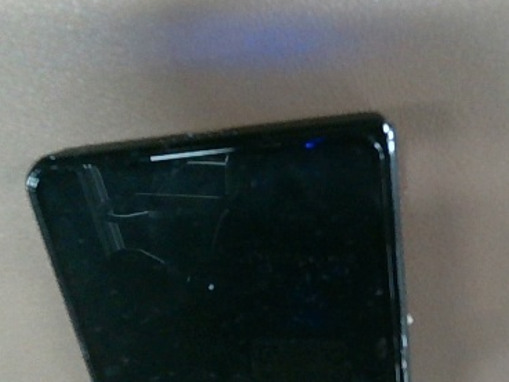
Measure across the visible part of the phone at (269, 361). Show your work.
Actual size ≈ 7.1 cm
Edge pixels: (91, 375), (406, 351)
Apparent size = sqrt((406 - 91)^2 + (375 - 351)^2) = 316 px
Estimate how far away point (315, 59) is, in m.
0.101
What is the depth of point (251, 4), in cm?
9.7
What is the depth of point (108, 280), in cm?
11.1
